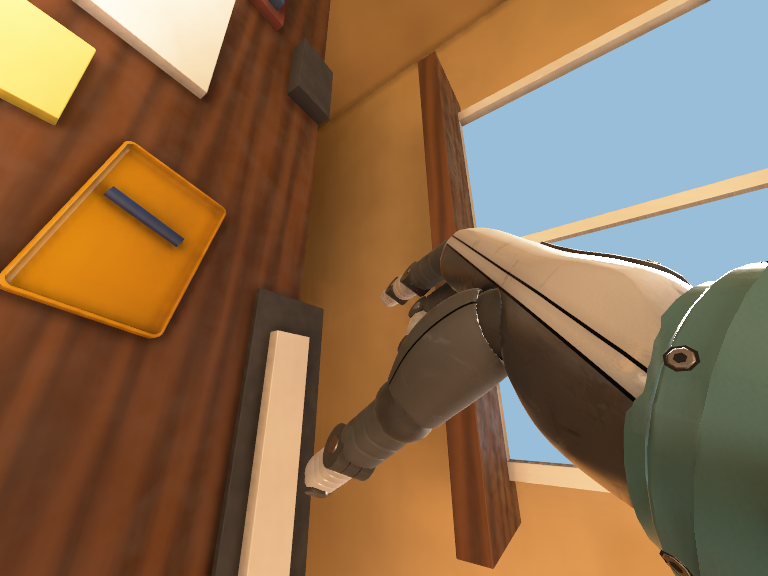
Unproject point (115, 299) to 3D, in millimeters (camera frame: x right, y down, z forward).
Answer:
(-311, 13, 340)

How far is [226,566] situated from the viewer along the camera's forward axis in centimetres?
36.6

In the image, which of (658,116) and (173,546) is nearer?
(173,546)

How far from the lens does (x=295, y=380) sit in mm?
487

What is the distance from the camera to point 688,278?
57.1 cm

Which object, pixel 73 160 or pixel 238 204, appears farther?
pixel 238 204

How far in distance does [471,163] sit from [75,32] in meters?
0.882

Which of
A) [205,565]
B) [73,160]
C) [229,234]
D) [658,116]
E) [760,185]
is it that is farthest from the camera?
[658,116]

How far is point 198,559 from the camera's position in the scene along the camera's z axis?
35.7 centimetres

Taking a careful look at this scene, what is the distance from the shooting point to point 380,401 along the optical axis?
103 mm

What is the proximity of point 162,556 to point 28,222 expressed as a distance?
0.386 metres

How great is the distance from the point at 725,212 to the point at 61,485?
1067 mm

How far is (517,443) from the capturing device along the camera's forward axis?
645mm

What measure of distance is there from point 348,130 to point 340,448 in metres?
1.839

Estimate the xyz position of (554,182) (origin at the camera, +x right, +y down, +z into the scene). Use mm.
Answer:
(449, -278, 773)

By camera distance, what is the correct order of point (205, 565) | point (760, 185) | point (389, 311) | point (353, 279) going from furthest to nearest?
point (353, 279)
point (389, 311)
point (760, 185)
point (205, 565)

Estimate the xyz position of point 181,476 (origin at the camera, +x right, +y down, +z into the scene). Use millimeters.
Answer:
(-248, 231, 360)

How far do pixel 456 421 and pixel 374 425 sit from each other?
1.637 ft

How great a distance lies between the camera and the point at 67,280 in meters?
0.310

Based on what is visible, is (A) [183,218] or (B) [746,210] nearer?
(A) [183,218]

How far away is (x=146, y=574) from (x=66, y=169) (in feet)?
1.490

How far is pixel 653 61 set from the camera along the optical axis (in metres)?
0.726

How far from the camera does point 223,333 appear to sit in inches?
17.29
